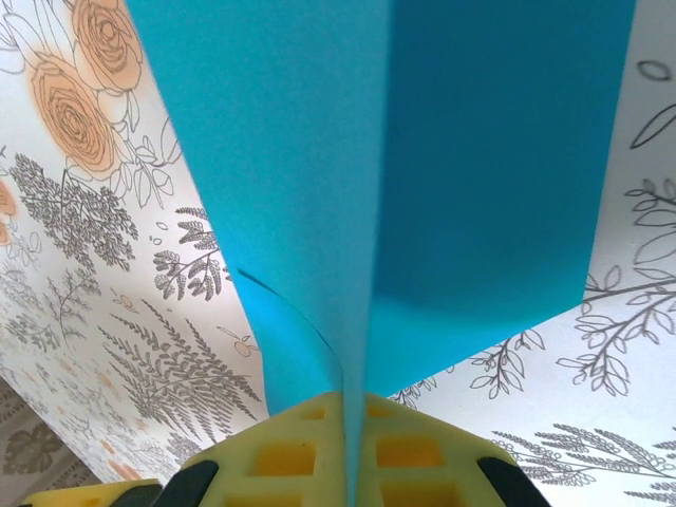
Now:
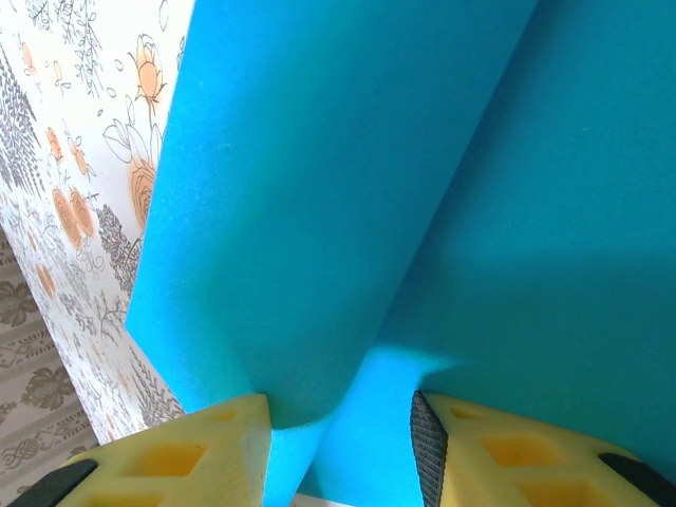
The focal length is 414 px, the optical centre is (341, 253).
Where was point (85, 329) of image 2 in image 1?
[47, 347]
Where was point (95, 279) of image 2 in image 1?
[38, 269]
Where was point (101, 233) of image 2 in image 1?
[26, 199]
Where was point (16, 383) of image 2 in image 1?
out of view
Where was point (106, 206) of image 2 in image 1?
[19, 156]
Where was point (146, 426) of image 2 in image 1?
[144, 418]
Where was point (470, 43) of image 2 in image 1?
out of view
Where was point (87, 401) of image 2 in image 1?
[77, 443]
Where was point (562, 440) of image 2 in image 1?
on the gripper
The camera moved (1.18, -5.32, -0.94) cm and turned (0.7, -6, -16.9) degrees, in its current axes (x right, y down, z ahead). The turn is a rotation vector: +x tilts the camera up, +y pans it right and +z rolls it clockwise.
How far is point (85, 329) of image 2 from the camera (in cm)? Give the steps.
Same point in image 1: (47, 347)
Lens distortion: small
Corrected for the turn = (47, 347) rotated by (-0.7, 6, 16.9) degrees = (93, 268)
Disparity in y = 268 − 329 = -61 px
Pixels from centre = 268 − 253 = 15 px
Depth = (focal length × move down − pixels from centre × move ahead) ÷ disparity = (414 × (-5.32) − 15 × (-0.94)) ÷ (-61) = (-2202.48 − (-14.1)) ÷ (-61) = -2188.38 ÷ (-61) = 35.9 cm
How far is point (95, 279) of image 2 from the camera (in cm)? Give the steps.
Same point in image 1: (38, 269)
Lens distortion: small
Corrected for the turn = (38, 269) rotated by (-0.7, 6, 16.9) degrees = (107, 196)
Disparity in y = 196 − 279 = -83 px
Pixels from centre = 196 − 253 = -57 px
Depth = (focal length × move down − pixels from centre × move ahead) ÷ disparity = (414 × (-5.32) − (-57) × (-0.94)) ÷ (-83) = (-2202.48 − 53.58) ÷ (-83) = -2256.06 ÷ (-83) = 27.2 cm
